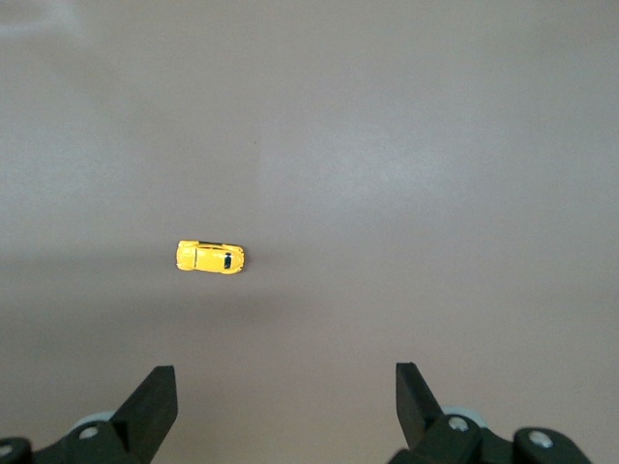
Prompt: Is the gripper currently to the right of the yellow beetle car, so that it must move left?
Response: yes

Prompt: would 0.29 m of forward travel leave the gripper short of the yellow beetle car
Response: yes

